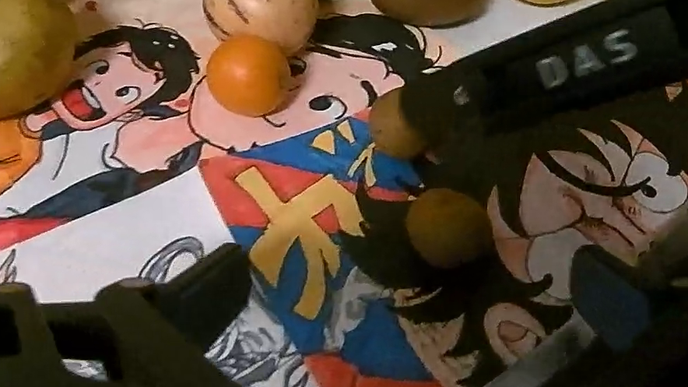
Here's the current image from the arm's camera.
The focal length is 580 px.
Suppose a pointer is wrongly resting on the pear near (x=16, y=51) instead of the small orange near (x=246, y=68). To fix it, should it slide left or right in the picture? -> right
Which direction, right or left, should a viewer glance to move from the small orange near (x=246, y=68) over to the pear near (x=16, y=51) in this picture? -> left
